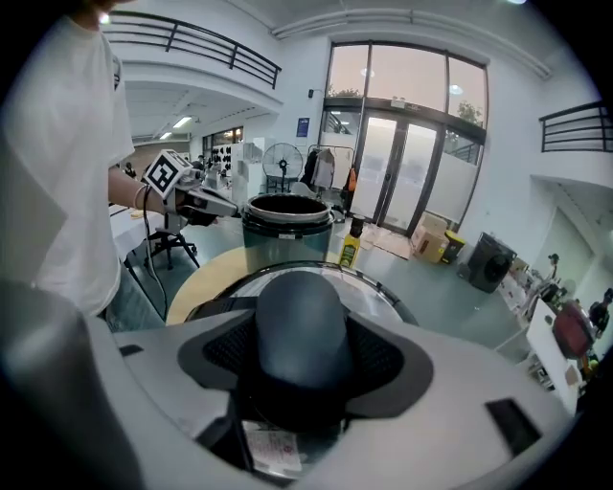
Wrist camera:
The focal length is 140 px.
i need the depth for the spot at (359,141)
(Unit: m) It's about 2.615 m away.
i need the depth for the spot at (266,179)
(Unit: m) It's about 3.408 m away.
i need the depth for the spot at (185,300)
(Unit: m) It's about 0.299 m away.
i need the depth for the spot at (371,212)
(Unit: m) It's about 3.144 m away.
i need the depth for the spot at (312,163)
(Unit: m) It's about 2.776 m away.
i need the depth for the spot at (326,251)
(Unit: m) It's about 0.366 m away.
